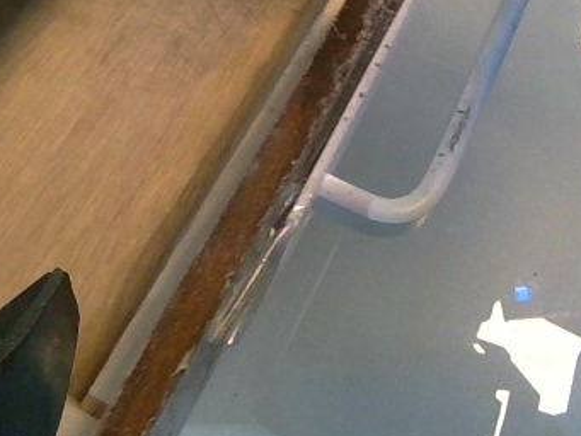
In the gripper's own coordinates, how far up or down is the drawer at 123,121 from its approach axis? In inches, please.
1.2 in down

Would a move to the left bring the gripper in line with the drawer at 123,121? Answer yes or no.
yes

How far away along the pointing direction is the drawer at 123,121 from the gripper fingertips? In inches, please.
4.6 in

